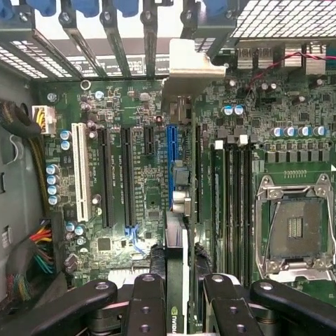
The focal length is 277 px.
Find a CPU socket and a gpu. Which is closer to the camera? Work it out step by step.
CPU socket: at (292, 227), depth ≈ 26.3 cm
Gpu: at (180, 280), depth ≈ 12.6 cm
Depths: 12.6 < 26.3
Closer: gpu
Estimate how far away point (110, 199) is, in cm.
25.2
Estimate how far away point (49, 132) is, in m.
0.229
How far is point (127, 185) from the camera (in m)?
0.252
